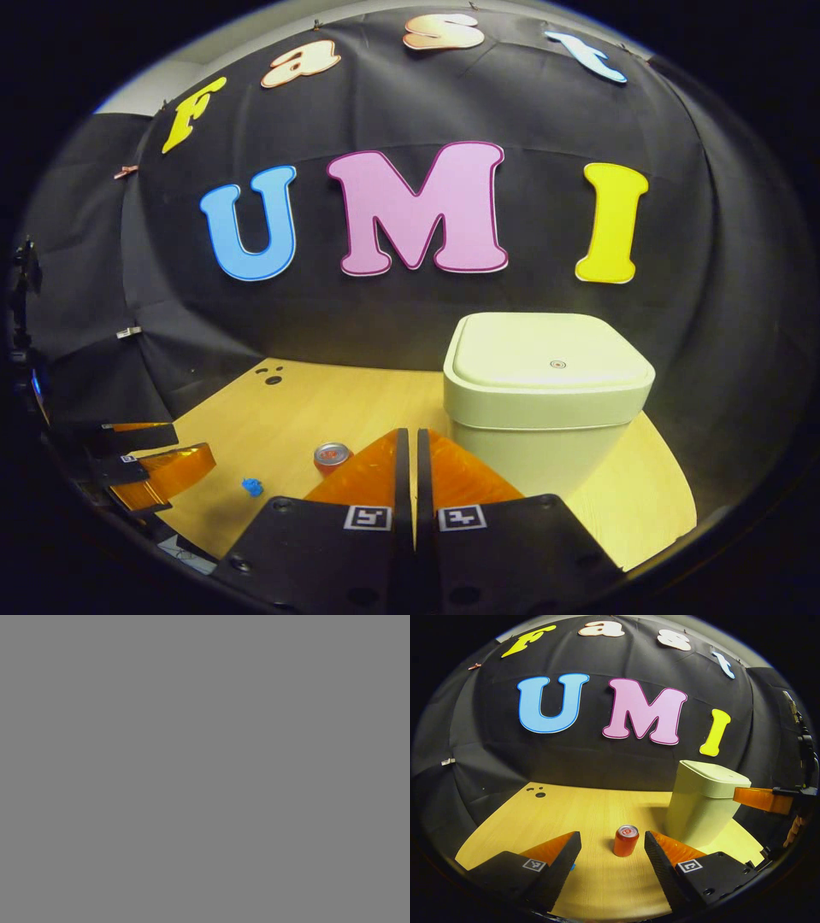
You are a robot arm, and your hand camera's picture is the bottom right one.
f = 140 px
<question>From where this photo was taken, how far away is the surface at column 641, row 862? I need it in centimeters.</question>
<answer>approx. 29.5 centimeters</answer>
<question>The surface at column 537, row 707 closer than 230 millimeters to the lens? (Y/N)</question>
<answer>N</answer>
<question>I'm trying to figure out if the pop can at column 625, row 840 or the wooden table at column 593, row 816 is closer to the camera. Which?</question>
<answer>the pop can</answer>
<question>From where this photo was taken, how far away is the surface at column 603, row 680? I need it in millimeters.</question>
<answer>approx. 457 millimeters</answer>
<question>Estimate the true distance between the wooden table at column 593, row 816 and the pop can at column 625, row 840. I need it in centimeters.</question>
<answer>approx. 24.6 centimeters</answer>
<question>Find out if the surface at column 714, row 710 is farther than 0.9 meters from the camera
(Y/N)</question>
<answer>N</answer>
